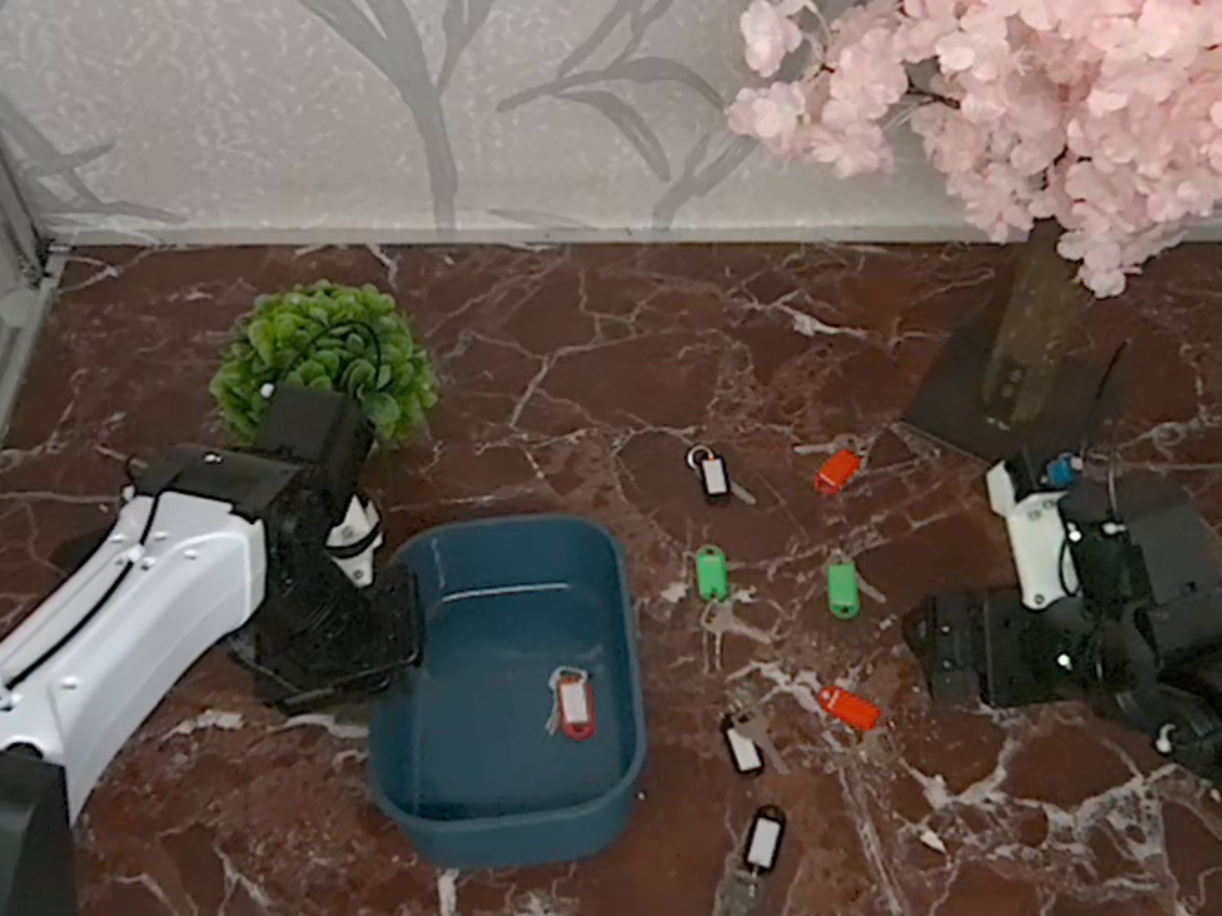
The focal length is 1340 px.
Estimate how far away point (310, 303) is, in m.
1.00
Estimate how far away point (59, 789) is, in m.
0.45
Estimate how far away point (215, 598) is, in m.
0.59
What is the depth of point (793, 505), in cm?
105.1
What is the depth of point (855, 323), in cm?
117.7
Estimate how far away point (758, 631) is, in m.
0.98
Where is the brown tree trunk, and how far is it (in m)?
(1017, 383), 1.054 m
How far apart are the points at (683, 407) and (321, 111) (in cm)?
40.5
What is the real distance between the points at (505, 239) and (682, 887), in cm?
60.8
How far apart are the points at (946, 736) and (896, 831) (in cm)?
8.1
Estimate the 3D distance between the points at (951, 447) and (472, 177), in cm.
48.6
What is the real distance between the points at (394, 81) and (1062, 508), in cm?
69.1
